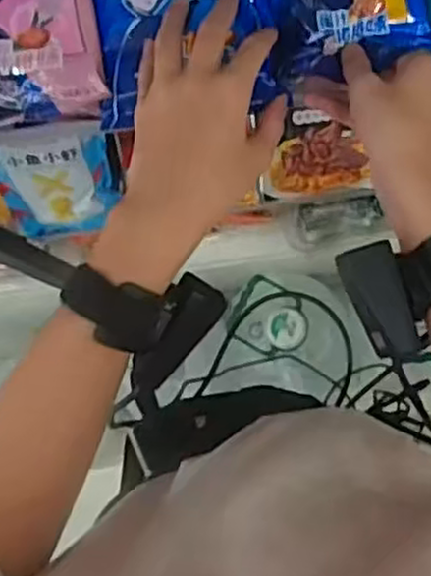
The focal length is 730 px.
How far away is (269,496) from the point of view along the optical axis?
402mm

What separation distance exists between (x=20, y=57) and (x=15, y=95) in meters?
0.029

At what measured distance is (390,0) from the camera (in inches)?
20.62

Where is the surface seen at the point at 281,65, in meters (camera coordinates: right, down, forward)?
(0.049, -0.168, 0.535)

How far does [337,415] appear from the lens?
53.0 centimetres

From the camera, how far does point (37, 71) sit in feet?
1.725

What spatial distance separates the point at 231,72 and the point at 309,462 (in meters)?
0.246

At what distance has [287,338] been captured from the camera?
3.805 feet

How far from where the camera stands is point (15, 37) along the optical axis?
0.527m

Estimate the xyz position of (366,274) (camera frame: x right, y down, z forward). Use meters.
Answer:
(0.092, -0.008, 0.443)

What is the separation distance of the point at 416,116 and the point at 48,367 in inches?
10.26

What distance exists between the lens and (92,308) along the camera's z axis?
1.387ft

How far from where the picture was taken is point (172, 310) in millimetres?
458

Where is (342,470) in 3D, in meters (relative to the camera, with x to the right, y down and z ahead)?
(0.078, 0.108, 0.457)

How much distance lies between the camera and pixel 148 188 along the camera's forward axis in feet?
1.404
